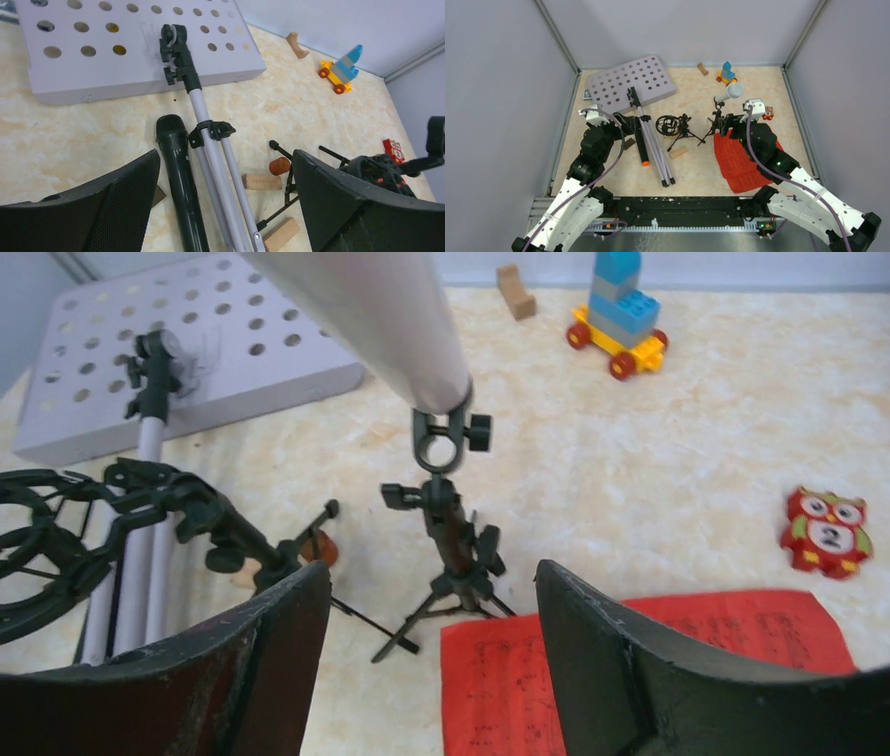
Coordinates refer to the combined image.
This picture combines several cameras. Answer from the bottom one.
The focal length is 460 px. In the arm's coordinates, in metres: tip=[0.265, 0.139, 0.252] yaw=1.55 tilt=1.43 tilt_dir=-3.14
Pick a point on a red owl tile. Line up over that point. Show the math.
Red owl tile: at (829, 531)
Where the gripper would land: (486, 694)
Error right in the picture ≈ 0.279 m
Error up in the picture ≈ 0.112 m
Picture right, in the arm's axes = (cos(yaw), sin(yaw)) = (cos(1.55), sin(1.55)) = (0.021, 1.000)
Picture up, in the arm's axes = (-sin(yaw), cos(yaw)) = (-1.000, 0.021)
Move = error right × picture right + error up × picture up = 0.279 × (0.021, 1.000) + 0.112 × (-1.000, 0.021) = (-0.106, 0.281) m
Target = tip + move = (0.265, 0.139) + (-0.106, 0.281) = (0.159, 0.420) m
Distance to move = √((-0.106)² + 0.281²) = 0.300 m
Already lined up (within 0.02 m)? 0.300 ≥ 0.02, so no
